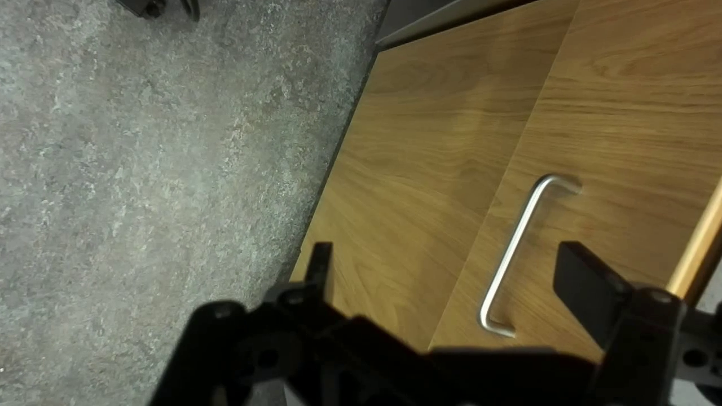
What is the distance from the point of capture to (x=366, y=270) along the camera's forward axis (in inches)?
22.81

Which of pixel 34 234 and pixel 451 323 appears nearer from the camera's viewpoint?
pixel 451 323

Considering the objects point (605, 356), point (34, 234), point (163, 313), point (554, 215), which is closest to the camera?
point (605, 356)

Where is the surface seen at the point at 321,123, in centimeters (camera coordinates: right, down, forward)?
(-9.3, -18.4, 94.7)

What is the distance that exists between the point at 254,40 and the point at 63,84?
0.362 m

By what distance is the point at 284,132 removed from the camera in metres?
0.923

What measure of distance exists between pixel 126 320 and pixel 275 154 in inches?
19.22

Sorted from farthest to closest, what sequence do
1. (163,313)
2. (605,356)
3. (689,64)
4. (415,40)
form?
(163,313) > (415,40) > (689,64) > (605,356)

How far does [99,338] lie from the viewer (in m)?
0.897

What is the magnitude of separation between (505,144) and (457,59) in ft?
0.626

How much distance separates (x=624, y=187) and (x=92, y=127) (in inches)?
34.82

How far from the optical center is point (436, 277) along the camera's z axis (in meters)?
0.417

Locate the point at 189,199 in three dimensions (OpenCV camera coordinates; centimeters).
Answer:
(-37.1, -0.8, 89.0)

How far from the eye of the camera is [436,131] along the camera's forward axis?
0.516 metres

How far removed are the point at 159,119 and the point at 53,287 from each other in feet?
1.326

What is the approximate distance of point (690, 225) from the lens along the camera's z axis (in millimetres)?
202

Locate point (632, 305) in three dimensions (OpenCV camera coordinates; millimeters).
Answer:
(72, 27, 111)

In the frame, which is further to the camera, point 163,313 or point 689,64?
point 163,313

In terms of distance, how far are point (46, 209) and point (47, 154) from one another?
0.352 feet

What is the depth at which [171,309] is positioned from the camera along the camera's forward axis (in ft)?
3.069

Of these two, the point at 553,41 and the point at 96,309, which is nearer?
the point at 553,41

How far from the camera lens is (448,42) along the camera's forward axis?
1.848ft

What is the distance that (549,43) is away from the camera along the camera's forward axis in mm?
366
